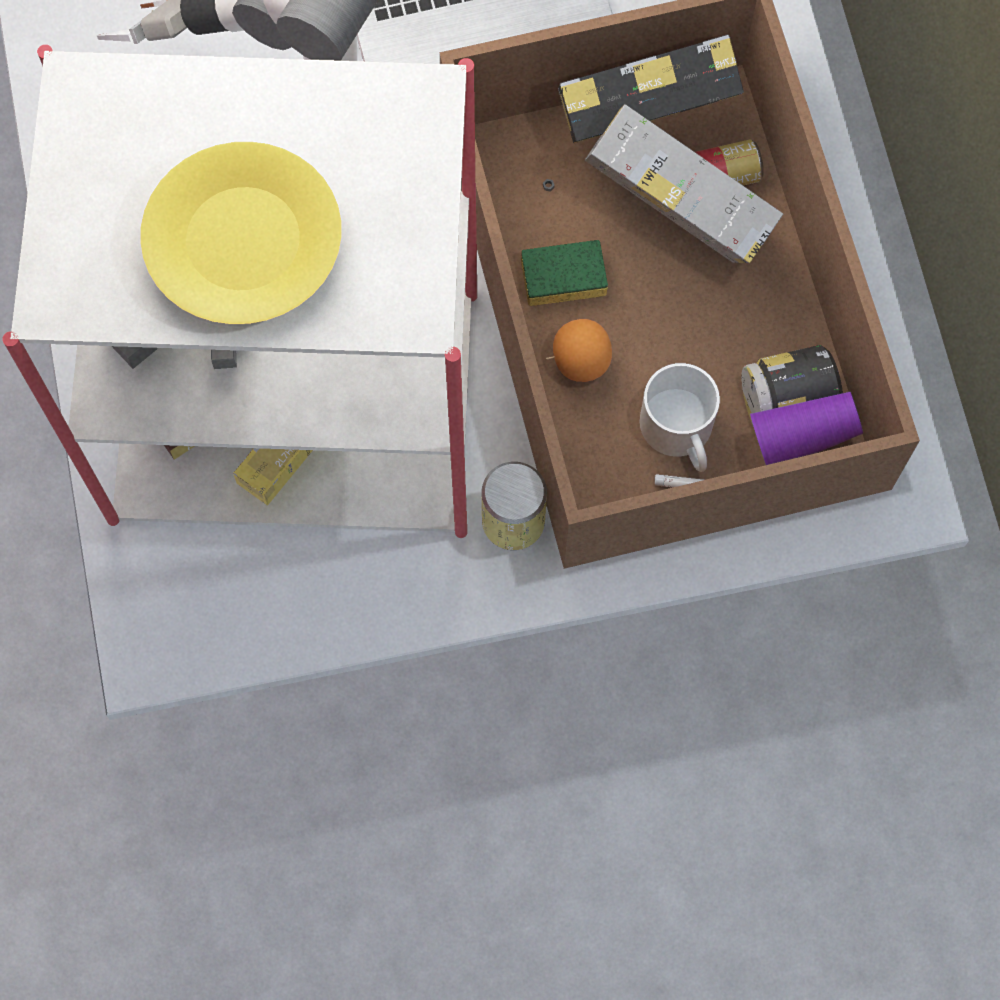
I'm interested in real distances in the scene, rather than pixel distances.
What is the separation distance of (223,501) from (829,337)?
0.75 m

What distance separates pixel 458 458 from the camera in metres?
2.16

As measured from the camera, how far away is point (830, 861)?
2.94 metres

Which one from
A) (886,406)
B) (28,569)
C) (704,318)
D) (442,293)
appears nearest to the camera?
(442,293)

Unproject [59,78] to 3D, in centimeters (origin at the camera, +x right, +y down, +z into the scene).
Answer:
(-42.4, -40.6, 200.0)

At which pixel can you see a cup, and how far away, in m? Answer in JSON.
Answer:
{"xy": [806, 427], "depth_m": 2.341}

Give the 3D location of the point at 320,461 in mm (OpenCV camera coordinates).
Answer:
(-212, -45, 2447)

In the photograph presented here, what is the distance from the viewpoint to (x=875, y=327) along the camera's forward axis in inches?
91.69

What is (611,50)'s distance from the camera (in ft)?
8.22

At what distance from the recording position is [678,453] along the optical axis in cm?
244.7

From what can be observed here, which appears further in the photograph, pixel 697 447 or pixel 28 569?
pixel 28 569

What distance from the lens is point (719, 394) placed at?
2.48 metres

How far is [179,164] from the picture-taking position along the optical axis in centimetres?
195.0

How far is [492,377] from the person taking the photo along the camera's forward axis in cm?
249.1

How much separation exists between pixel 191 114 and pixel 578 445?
68.4cm

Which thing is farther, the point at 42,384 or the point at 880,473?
the point at 880,473

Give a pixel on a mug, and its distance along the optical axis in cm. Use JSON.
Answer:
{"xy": [680, 412], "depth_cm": 247.0}

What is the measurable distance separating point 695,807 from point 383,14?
1185mm

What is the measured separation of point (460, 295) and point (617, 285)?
35.9 centimetres
